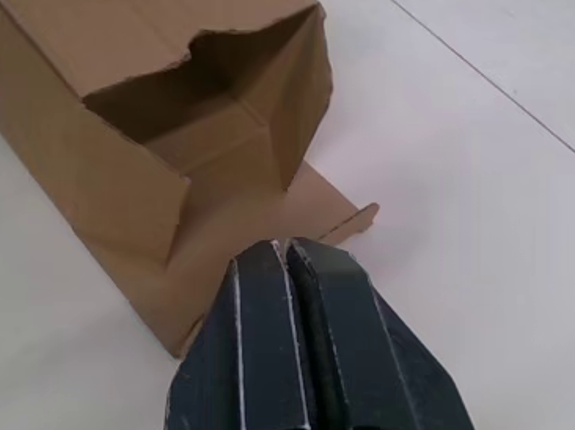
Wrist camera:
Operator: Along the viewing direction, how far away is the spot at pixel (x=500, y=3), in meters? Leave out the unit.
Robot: 0.415
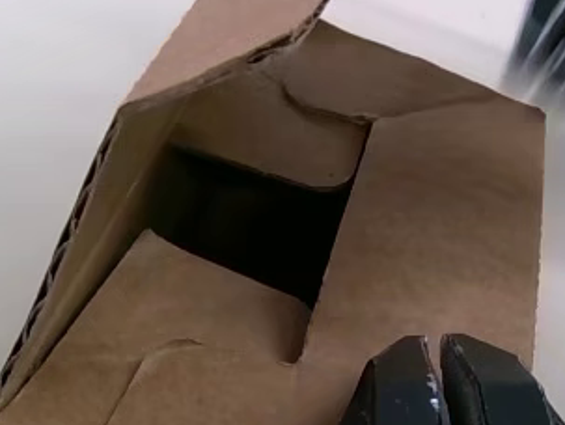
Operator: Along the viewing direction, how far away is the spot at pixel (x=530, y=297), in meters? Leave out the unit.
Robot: 0.111
